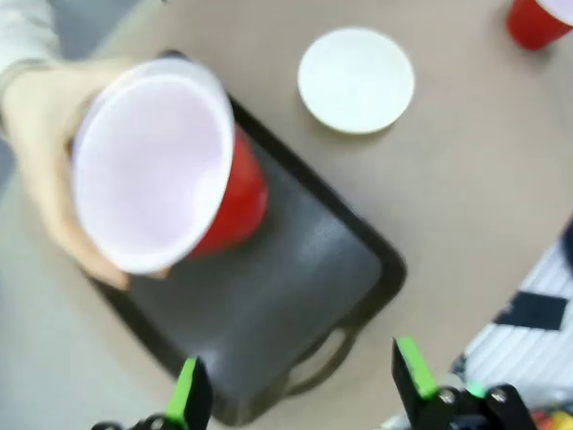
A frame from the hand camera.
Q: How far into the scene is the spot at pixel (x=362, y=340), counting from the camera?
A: 14.0 in
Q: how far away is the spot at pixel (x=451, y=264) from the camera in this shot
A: 13.5 in
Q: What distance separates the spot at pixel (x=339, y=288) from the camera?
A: 14.1 in
